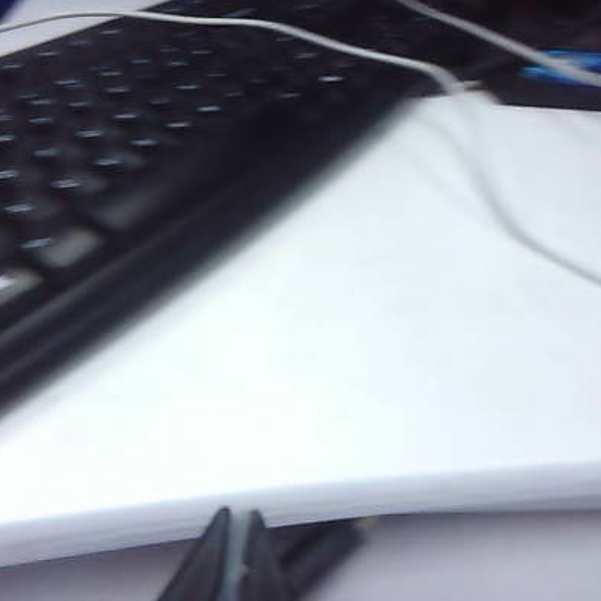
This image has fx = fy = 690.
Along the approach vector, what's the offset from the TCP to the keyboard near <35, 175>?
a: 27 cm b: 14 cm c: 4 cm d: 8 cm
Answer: b
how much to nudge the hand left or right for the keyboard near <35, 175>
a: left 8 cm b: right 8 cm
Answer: a
